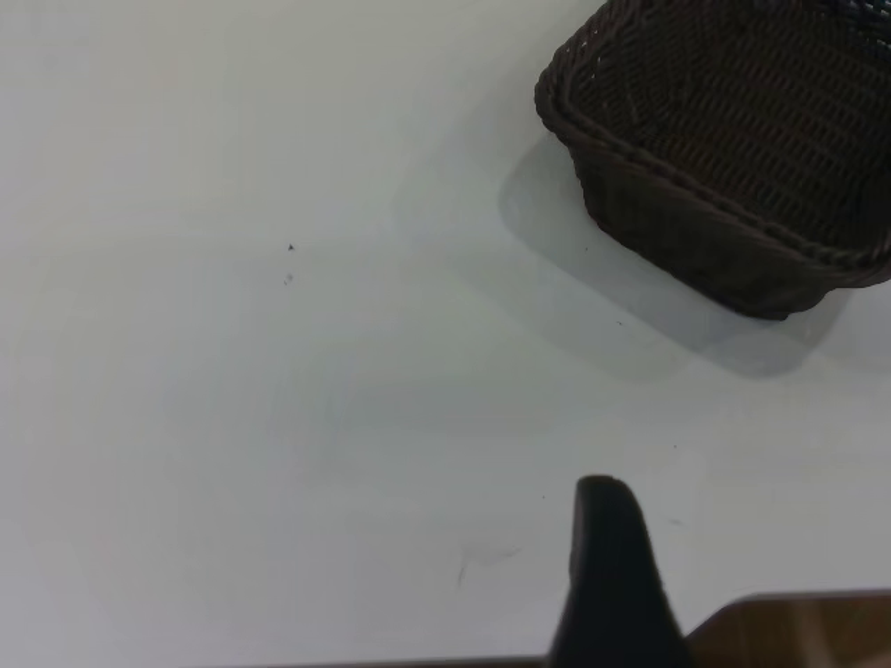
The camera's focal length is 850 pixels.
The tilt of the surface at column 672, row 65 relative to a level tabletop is 70 degrees.
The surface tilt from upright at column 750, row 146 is 83 degrees.
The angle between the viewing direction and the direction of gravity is 28 degrees.
